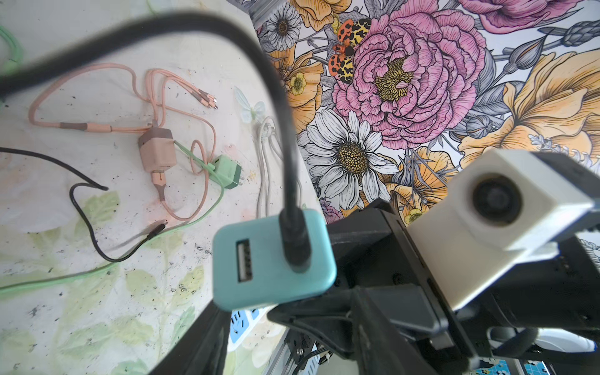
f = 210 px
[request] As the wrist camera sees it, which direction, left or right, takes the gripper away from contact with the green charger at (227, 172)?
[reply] right
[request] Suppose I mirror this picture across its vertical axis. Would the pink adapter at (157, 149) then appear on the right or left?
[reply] right
